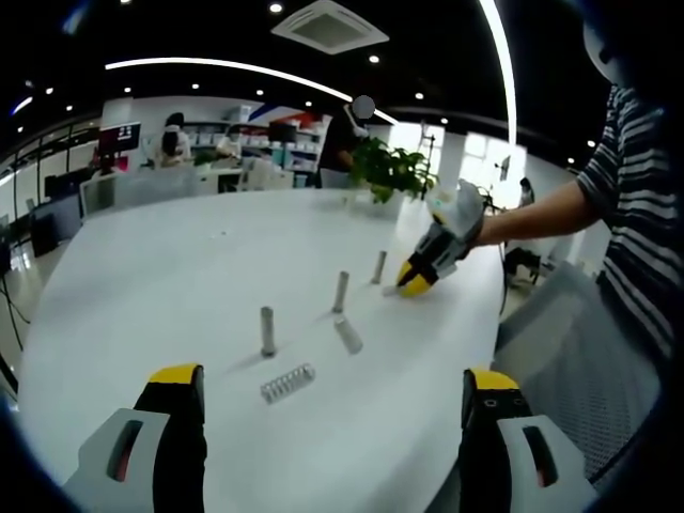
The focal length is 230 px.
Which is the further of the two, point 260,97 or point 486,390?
point 260,97

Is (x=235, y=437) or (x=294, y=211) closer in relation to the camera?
(x=235, y=437)

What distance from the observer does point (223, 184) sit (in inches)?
102.88

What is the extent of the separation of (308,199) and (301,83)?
15.656ft

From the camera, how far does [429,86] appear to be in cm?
301.6

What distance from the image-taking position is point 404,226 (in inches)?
32.67

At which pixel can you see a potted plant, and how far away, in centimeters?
[390,172], 82.6 centimeters

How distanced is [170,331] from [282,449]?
18.6cm

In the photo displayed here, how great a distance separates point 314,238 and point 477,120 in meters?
4.986

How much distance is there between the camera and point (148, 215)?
1.980ft

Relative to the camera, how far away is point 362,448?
13.6cm

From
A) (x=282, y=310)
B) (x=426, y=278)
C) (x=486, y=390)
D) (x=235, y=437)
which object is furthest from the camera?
(x=426, y=278)

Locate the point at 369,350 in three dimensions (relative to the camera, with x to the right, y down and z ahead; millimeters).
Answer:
(36, 97, 245)

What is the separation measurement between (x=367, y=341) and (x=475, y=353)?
0.500 feet

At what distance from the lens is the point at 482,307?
14.04 inches

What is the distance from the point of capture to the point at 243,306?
28.1cm

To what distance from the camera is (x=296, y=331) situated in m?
0.256

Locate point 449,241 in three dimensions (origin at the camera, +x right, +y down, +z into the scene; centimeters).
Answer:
(17.7, -3.8, 32.8)
